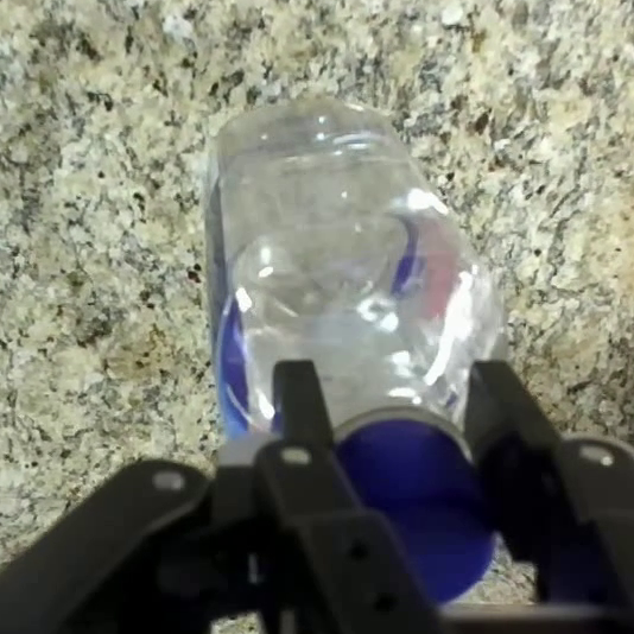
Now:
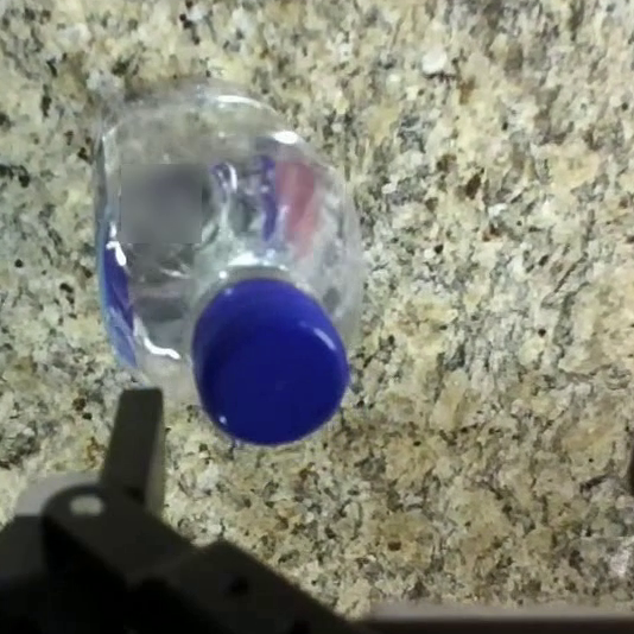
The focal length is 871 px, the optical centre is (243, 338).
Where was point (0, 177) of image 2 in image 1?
[89, 102]
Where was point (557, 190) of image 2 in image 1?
[554, 129]
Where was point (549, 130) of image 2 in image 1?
[548, 76]
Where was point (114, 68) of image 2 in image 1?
[185, 14]
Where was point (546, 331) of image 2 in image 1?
[541, 252]
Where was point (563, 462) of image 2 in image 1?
[552, 367]
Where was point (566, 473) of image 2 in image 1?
[555, 377]
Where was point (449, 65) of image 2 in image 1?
[464, 19]
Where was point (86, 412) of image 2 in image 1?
[149, 302]
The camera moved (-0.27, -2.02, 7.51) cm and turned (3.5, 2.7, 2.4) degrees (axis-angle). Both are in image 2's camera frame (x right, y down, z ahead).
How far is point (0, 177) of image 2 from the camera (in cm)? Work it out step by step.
In image 1: (89, 102)
Lens distortion: small
Corrected for the turn = (89, 102) rotated by (-3.5, -2.7, -2.4) degrees = (40, 164)
Shift in x = 40 - 0 = 40 px
Pixels from centre = 40 - 243 = -203 px
Depth = (focal length · move right - pixels from centre · move ahead) / shift = (871 · (-0.27) - (-203) · 7.51) / 40 = (-235.17 - (-1524.53)) / 40 = 1289.36 / 40 = 32.2 cm
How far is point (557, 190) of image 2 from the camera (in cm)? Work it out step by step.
In image 1: (554, 129)
Lens distortion: small
Corrected for the turn = (554, 129) rotated by (-3.5, -2.7, -2.4) degrees = (497, 176)
Shift in x = 497 - 557 = -60 px
Pixels from centre = 497 - 243 = 254 px
Depth = (focal length · move right - pixels from centre · move ahead) / shift = (871 · (-0.27) - 254 · 7.51) / (-60) = (-235.17 - 1907.54) / (-60) = -2142.71 / (-60) = 35.7 cm
